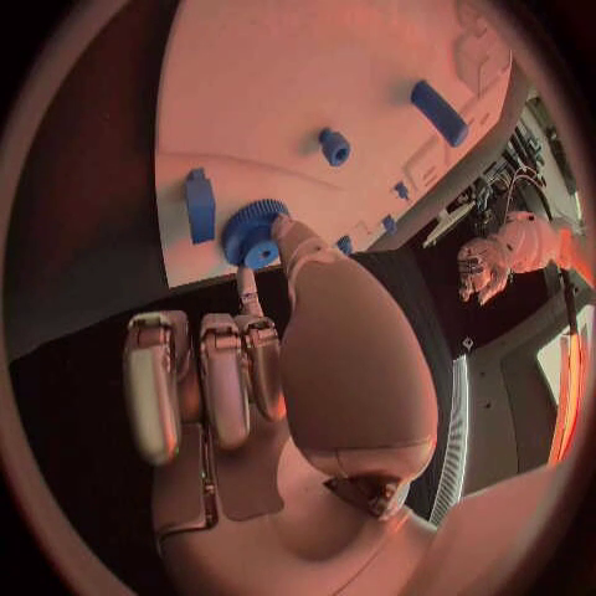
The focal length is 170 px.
(1) How far away from the viewer does the round blue toothed gear located at (255, 234) sit?
A: 0.059 metres
B: 0.083 metres
C: 0.117 metres
Solution: C
(2) How far away from the viewer does pixel (289, 162) sit?
A: 0.054 metres
B: 0.081 metres
Solution: B
(3) How far away from the viewer does pixel (329, 209) sit?
A: 0.282 metres
B: 0.160 metres
Solution: B
(4) How far away from the viewer does pixel (350, 221) sit?
A: 0.208 metres
B: 0.366 metres
Solution: A
(5) How far away from the viewer does pixel (304, 119) sit?
A: 0.063 metres
B: 0.019 metres
C: 0.010 metres
D: 0.034 metres
Solution: A
